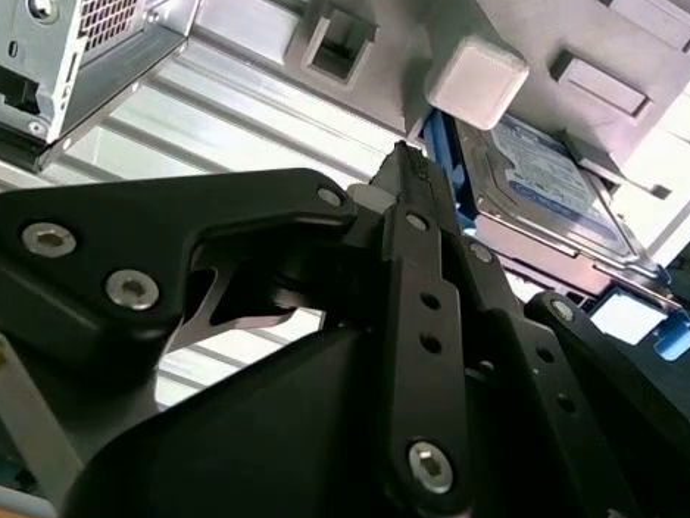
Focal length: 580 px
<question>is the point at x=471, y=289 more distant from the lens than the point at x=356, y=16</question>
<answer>nope</answer>
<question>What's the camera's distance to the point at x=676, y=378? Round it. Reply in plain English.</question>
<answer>I'd say 60 in.</answer>
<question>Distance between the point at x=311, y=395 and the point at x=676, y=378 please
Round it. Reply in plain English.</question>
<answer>That's roughly 68 in.</answer>
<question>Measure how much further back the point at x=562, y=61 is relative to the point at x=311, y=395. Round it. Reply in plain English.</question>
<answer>9 in farther.</answer>
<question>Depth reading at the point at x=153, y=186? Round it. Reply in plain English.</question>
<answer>Estimated at 4 in.</answer>
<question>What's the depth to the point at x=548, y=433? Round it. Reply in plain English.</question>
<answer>Roughly 3 in from the viewpoint.</answer>
